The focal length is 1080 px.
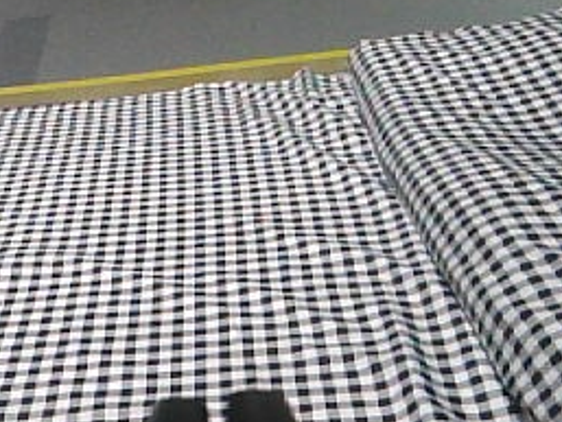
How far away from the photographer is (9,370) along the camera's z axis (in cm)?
94.2

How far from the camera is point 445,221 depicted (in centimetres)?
102.5

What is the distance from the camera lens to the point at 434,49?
4.523ft

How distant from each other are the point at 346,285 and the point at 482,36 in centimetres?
50.8

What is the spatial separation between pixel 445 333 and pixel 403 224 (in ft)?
0.636

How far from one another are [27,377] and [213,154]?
1.489 ft

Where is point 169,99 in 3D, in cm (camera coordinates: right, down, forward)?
(-15.4, -15.3, 148.9)

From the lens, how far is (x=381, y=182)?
119.4 cm

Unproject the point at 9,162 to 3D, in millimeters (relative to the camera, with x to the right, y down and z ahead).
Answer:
(-340, -60, 1344)

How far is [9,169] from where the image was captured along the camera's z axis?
1.330m

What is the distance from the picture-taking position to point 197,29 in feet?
11.182

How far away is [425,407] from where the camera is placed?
814 mm

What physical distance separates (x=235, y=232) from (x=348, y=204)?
0.421 ft

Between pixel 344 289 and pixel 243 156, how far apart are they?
0.332 metres

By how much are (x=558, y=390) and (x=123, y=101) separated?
2.912ft

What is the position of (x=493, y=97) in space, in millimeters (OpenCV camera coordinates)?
(238, -127, 1234)

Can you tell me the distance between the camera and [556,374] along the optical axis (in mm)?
777

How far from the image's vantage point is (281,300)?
1004mm
